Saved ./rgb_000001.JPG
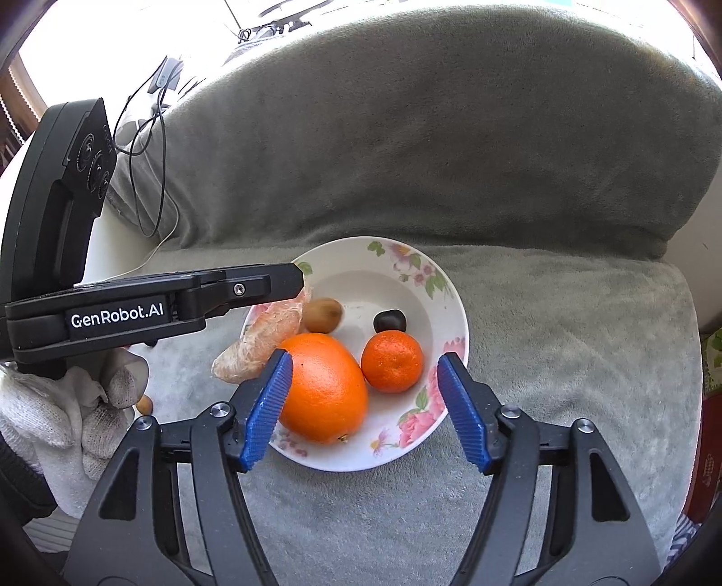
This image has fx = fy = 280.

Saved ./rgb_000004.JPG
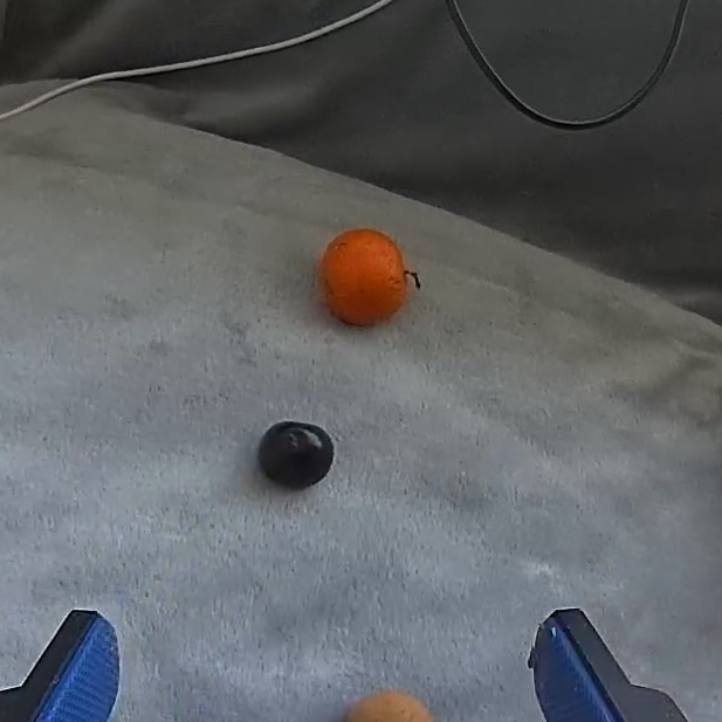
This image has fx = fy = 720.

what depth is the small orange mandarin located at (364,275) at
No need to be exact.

It's roughly 261mm from the lens.

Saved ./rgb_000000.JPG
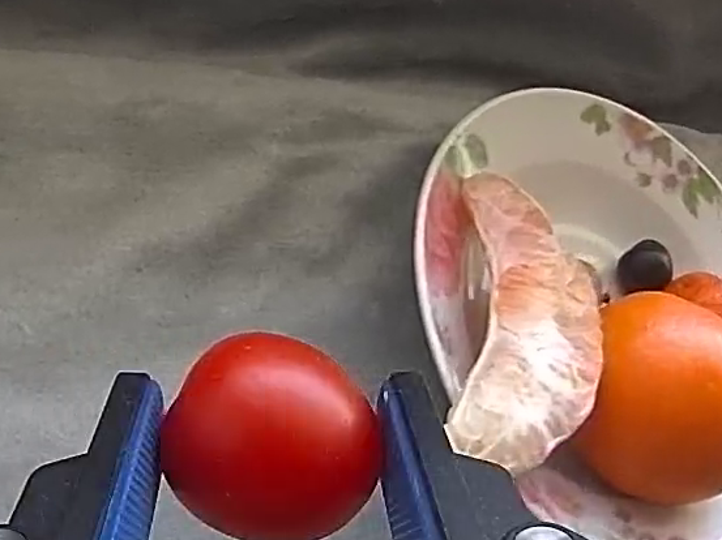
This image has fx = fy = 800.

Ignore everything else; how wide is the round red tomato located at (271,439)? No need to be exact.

30mm, roughly.

